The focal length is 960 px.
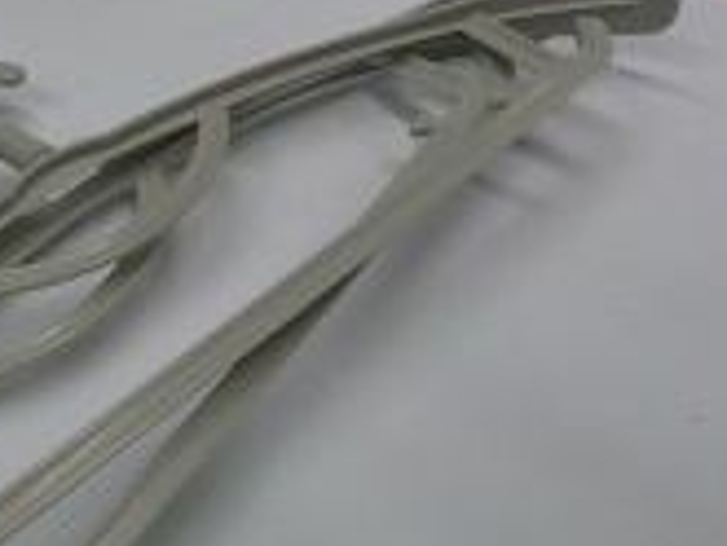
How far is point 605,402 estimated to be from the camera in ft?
0.864

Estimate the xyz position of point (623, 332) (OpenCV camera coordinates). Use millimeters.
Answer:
(72, 17, 282)

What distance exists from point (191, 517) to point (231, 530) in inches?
0.41

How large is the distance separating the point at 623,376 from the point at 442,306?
53 mm

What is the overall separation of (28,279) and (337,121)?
0.448 feet

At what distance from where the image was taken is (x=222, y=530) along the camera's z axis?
8.93 inches

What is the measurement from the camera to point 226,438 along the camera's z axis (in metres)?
0.246

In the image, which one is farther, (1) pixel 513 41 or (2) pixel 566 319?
(1) pixel 513 41

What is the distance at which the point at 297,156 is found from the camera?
0.334 metres

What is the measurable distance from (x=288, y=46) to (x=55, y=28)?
0.325ft

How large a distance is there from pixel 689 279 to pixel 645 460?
0.071 metres

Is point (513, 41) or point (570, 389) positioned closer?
point (570, 389)

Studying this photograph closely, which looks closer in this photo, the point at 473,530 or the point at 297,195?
the point at 473,530

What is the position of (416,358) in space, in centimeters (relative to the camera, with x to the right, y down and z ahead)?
(1.4, 2.4, 27.0)

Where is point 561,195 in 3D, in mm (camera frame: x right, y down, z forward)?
(63, -25, 325)

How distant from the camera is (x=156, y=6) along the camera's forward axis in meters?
0.404

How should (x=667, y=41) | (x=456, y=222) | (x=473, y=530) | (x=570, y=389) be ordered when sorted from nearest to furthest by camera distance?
(x=473, y=530) → (x=570, y=389) → (x=456, y=222) → (x=667, y=41)

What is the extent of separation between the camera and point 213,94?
320 mm

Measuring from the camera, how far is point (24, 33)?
38.6cm

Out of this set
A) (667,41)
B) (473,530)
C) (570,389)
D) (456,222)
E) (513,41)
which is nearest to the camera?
(473,530)

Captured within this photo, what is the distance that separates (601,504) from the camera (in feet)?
0.786

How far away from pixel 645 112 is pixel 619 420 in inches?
5.66

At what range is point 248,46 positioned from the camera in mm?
383
